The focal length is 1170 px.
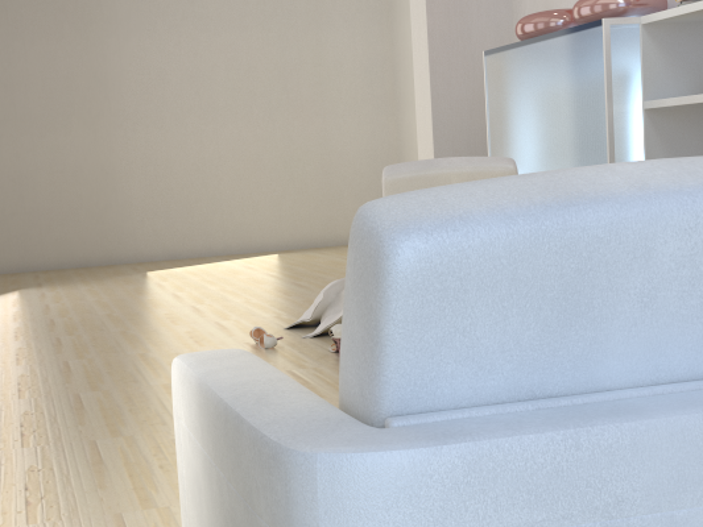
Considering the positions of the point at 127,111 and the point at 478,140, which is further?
the point at 127,111

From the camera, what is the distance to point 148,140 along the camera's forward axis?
11443 mm

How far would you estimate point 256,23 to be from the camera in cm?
1167

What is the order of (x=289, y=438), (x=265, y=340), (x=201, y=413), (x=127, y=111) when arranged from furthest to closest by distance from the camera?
(x=127, y=111), (x=265, y=340), (x=201, y=413), (x=289, y=438)

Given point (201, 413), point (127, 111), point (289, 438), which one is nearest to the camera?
point (289, 438)

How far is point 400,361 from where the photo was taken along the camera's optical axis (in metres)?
1.37

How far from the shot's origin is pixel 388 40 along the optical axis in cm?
1208

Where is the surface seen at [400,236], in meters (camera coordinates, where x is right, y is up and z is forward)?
(0.05, 0.03, 1.34)

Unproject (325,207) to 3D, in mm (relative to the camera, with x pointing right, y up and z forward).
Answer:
(-274, 574, 12006)

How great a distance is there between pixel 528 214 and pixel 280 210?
10.6m

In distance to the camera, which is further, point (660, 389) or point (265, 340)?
point (265, 340)

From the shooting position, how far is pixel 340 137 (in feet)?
39.4

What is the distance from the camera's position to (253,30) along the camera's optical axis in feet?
38.3

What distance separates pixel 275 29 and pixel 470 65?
3.20 meters

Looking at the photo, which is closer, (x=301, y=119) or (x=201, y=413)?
(x=201, y=413)

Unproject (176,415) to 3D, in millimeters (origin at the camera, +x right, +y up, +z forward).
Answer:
(-310, -269, 2049)

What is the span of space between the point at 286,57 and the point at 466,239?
10.7 meters

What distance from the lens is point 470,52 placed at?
912cm

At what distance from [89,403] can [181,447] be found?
2608mm

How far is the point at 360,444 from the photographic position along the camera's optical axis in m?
1.28

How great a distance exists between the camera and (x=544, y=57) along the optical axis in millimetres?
7244

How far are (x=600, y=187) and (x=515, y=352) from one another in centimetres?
22

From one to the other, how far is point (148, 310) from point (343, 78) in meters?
5.14
